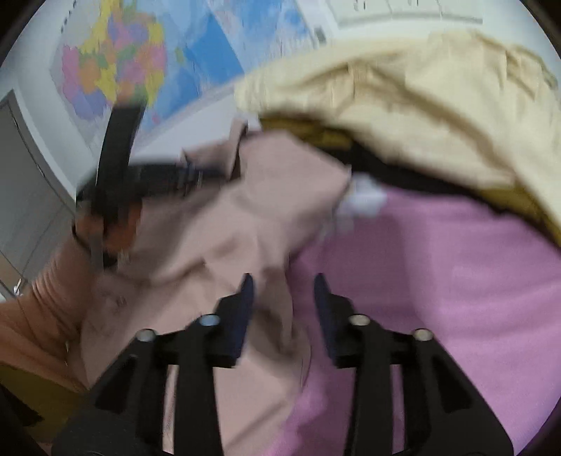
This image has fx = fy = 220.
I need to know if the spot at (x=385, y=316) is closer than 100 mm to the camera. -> No.
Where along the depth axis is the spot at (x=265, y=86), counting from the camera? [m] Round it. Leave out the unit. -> 0.27
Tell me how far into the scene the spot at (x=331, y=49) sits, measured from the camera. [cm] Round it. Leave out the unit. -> 21
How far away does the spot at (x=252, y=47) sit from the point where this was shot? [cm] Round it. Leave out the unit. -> 29
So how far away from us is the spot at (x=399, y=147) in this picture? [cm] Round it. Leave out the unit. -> 17
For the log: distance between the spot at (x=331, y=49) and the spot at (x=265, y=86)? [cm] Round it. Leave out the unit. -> 11
